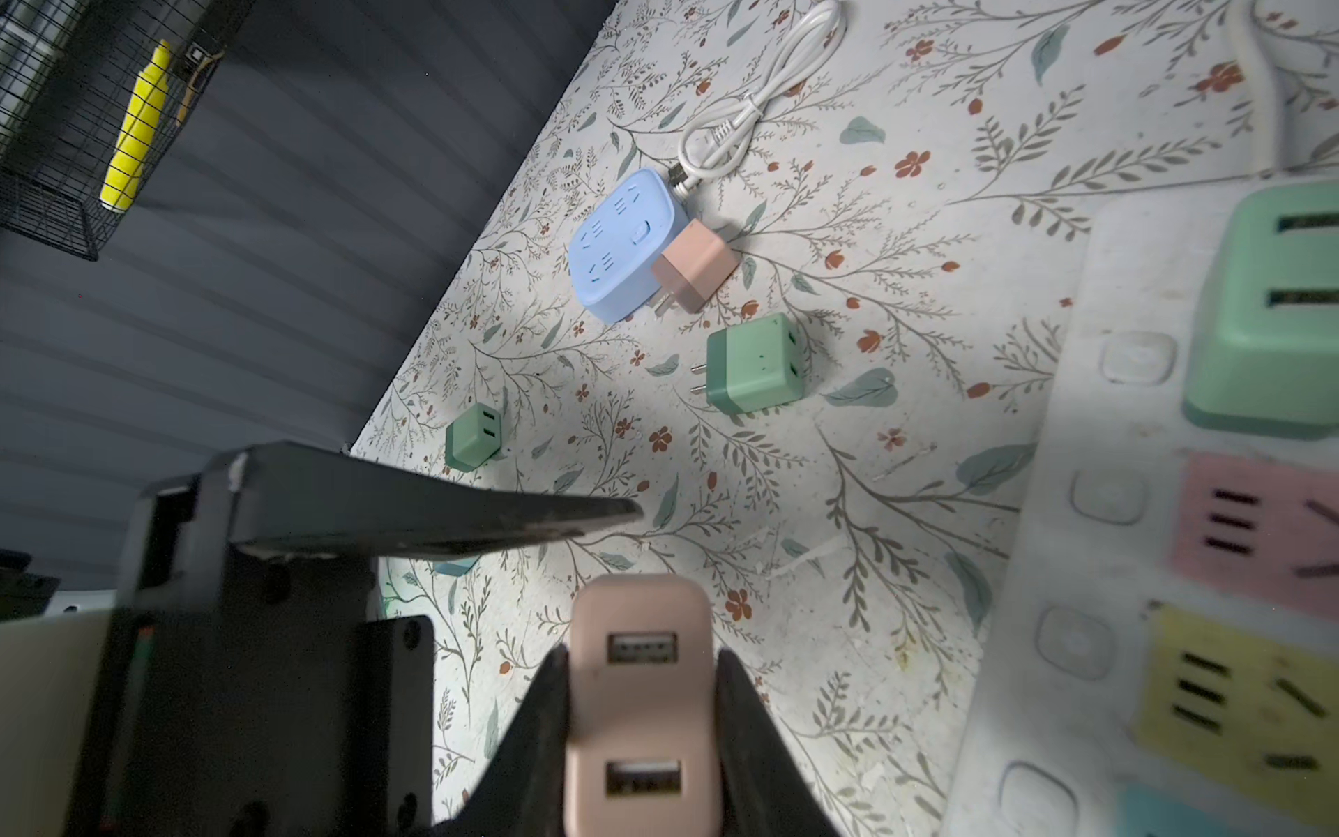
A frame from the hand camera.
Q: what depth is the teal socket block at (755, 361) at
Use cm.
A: 24 cm.
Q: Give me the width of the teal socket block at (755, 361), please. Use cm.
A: 5 cm.
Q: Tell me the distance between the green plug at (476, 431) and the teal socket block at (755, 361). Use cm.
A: 25 cm.
